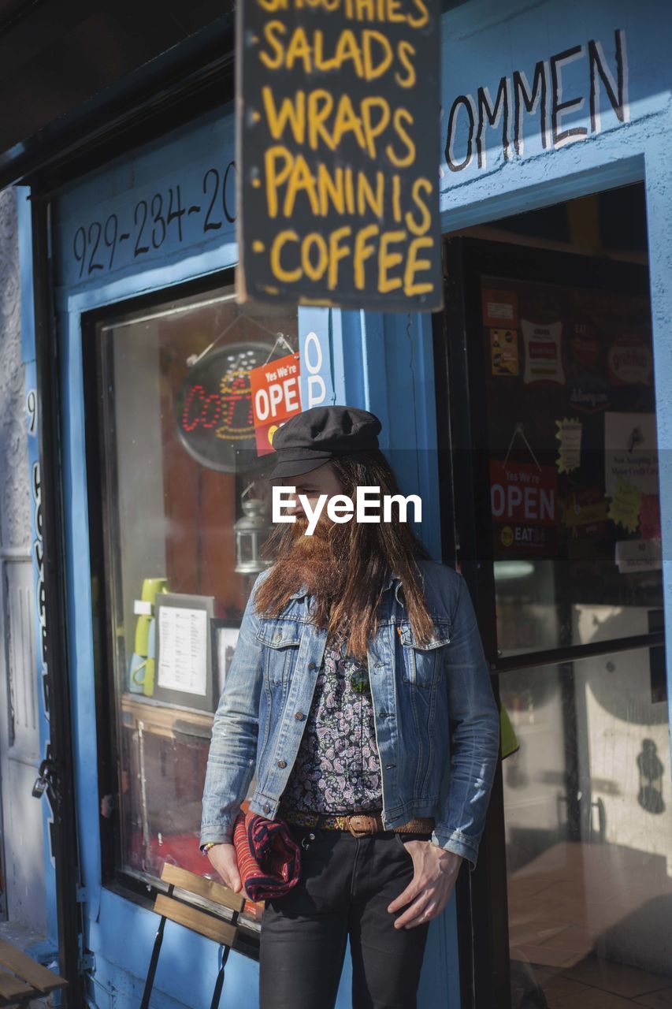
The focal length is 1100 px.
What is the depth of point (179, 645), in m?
4.238
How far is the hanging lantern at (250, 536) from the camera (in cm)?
393.2
